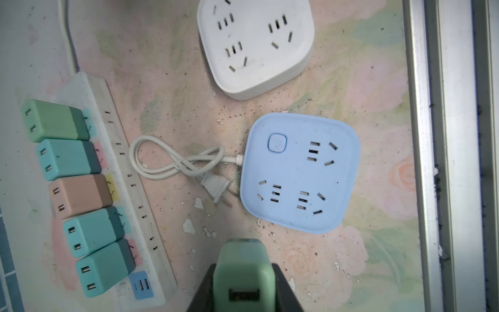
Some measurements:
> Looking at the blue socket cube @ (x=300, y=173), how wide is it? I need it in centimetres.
10.0 centimetres or so.
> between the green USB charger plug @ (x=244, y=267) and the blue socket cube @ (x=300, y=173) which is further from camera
I think the blue socket cube.
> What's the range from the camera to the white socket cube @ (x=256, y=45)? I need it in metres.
It's 0.157 metres away.
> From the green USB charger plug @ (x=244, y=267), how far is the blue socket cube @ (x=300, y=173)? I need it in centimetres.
Best guess: 10.8 centimetres.
